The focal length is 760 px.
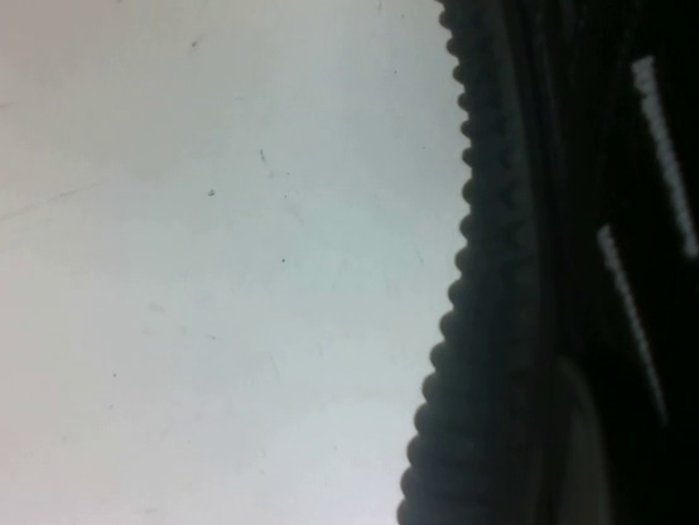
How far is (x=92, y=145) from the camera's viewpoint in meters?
0.275

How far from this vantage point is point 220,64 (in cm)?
28.9

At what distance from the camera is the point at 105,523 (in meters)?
0.289

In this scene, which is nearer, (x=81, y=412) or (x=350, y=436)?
(x=81, y=412)

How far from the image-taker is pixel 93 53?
0.273 metres

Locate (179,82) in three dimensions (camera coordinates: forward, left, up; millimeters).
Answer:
(284, 64, 68)

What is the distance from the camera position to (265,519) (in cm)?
31.0

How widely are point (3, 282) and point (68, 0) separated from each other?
0.103 metres

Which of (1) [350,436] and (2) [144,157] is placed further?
(1) [350,436]

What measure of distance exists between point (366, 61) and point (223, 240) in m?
0.093

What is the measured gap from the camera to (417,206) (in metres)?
0.321

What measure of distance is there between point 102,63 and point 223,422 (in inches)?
5.67

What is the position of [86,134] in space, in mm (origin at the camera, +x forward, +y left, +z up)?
(274, 96, 47)

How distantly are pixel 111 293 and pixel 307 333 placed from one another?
7.9cm

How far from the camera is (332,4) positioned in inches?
11.86

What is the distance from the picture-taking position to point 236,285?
0.298 metres
